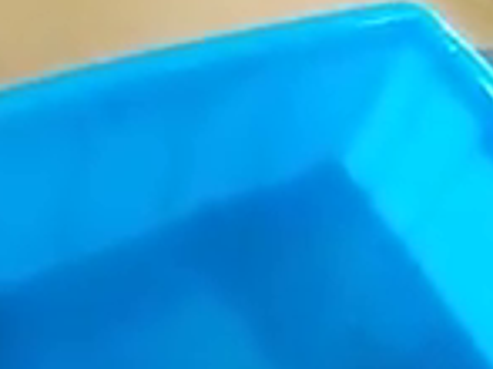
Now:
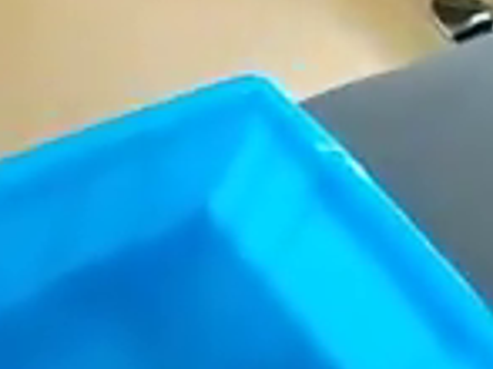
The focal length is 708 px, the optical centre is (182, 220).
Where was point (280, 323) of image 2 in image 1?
[416, 296]
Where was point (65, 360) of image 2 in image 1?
[166, 319]
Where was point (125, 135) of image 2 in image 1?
[267, 43]
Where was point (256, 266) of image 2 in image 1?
[391, 228]
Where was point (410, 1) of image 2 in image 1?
out of view
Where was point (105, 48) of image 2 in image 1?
[194, 29]
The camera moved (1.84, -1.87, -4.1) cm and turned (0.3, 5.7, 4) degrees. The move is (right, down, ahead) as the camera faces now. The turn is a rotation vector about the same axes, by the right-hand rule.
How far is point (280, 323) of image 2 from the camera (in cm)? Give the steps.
Match in image 1: (416, 296)
Lens distortion: too large to triangulate
Depth by eye ≈ 27.2 cm
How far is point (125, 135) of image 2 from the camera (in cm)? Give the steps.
Match in image 1: (267, 43)
Lens distortion: small
With the camera's turn undone = (267, 43) rotated by (-0.3, -5.7, -4) degrees = (184, 45)
Disparity in y = 45 − 135 = -90 px
Pixels from centre = 45 − 220 = -175 px
Depth = (focal length × move down − pixels from centre × move ahead) / disparity = (708 × (-1.87) − (-175) × (-4.1)) / (-90) = (-1323.96 − 717.5) / (-90) = -2041.46 / (-90) = 22.7 cm
